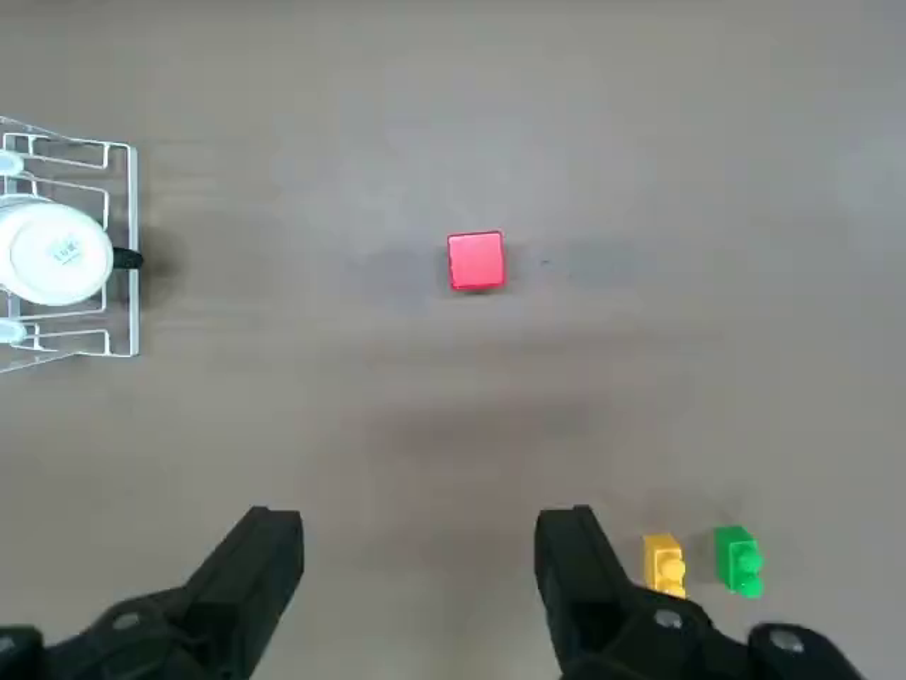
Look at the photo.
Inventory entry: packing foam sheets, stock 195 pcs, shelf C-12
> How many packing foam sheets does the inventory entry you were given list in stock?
The entry lists 195 pcs in stock.
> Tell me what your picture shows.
It shows a view from above of a few colourful toy blocks and a white wire rack with a cup on a grey-brown surface, with black gripper fingers in the foreground.
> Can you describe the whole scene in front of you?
I'm looking down at a plain grey-brown surface with a red block near the middle and a yellow and a green toy brick at the lower right. On the left is part of a white wire rack holding an upside-down white cup with a dark handle. The two black fingers of my gripper show along the bottom edge.
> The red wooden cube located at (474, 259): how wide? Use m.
0.052 m
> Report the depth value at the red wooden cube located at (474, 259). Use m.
0.503 m
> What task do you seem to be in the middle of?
I seem to be getting ready to pick something up from the surface, as my gripper is open and empty, though the exact target isn't clear.
